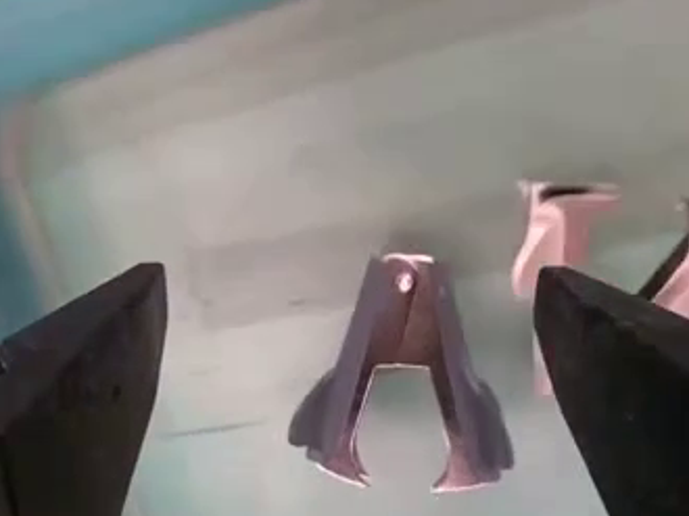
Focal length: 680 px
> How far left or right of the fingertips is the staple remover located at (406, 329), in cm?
1.7 cm right
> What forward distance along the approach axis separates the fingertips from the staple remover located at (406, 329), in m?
Around 0.046 m
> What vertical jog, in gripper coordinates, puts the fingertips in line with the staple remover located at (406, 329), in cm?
3.2 cm down
